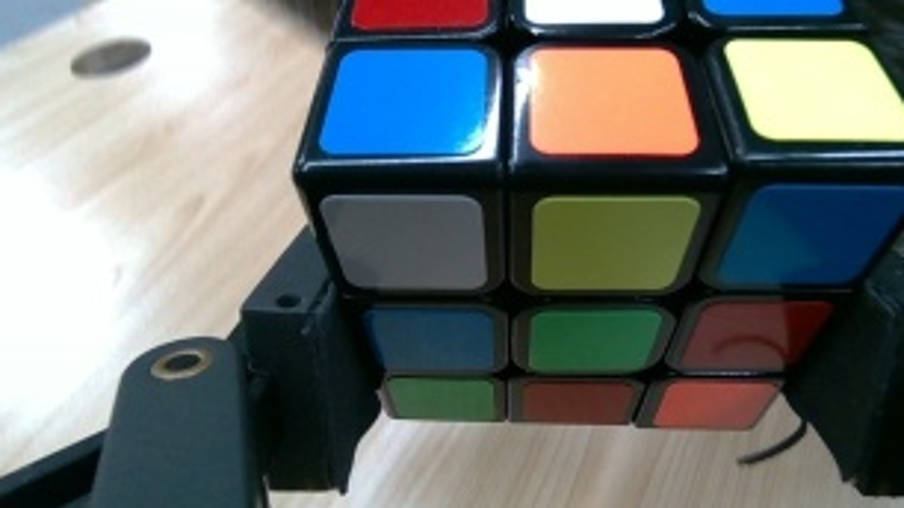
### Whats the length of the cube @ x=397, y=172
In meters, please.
0.03 meters

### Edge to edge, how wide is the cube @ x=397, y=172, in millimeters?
20 millimeters

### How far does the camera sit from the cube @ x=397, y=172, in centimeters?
6 centimeters

